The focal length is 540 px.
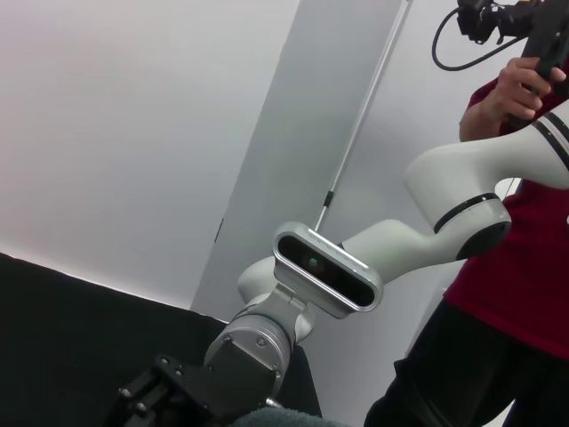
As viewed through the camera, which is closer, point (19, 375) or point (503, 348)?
point (19, 375)

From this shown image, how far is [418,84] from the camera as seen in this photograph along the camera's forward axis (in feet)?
3.82

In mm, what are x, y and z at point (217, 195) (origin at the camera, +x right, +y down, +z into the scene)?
(-96, -33, 851)

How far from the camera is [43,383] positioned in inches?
22.91

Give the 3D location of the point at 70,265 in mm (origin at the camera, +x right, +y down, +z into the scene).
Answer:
(-321, 77, 843)

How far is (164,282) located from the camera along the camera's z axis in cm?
87.1

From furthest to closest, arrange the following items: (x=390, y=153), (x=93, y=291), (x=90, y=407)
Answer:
(x=390, y=153)
(x=93, y=291)
(x=90, y=407)

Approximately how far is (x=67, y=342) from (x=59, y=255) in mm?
202

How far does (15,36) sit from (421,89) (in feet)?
2.59

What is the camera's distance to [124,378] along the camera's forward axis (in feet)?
2.12

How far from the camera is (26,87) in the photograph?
0.77 meters

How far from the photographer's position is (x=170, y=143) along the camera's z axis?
32.22 inches

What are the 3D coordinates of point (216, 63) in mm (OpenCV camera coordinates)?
(-91, -225, 802)

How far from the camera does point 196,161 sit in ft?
2.73

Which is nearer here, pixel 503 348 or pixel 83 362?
pixel 83 362

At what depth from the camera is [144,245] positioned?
85.1 cm

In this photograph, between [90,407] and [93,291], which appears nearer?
[90,407]

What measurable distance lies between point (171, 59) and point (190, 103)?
0.07 m

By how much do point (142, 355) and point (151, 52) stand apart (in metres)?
0.42

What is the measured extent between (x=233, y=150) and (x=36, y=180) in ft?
0.96

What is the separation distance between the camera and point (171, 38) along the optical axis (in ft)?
2.56

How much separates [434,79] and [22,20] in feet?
2.64

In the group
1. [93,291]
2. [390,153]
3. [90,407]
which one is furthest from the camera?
[390,153]
